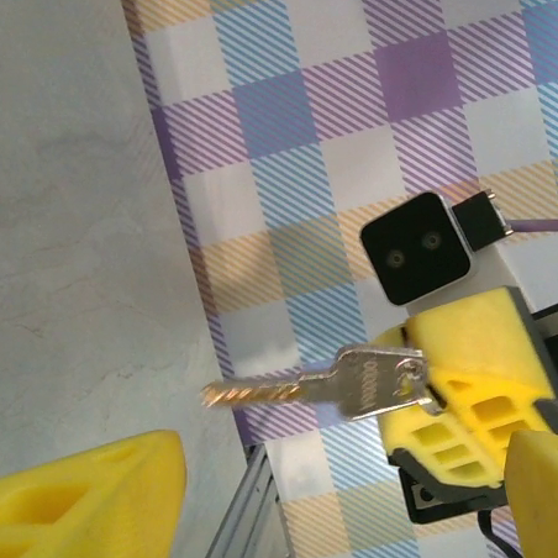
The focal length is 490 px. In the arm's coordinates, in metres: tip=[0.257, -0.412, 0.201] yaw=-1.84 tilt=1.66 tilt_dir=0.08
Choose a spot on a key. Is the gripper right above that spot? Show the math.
Key: pixel (370, 380)
Spot straight below the gripper: left of the image
Gap right in the image ≈ -0.004 m
Gap up in the image ≈ 0.028 m
Image right, in the arm's axes = (cos(yaw), sin(yaw)) = (cos(-1.84), sin(-1.84)) = (-0.266, -0.964)
Image up, in the arm's axes = (-sin(yaw), cos(yaw)) = (0.964, -0.266)
Move = gap right × image right + gap up × image up = -0.004 × (-0.266, -0.964) + 0.028 × (0.964, -0.266) = (0.028, -0.004) m
Target = tip + move = (0.257, -0.412) + (0.028, -0.004) = (0.285, -0.416) m
Length of the move = √(0.028² + (-0.004)²) = 0.028 m
Lined up (within 0.02 m)? 0.028 ≥ 0.02, so no
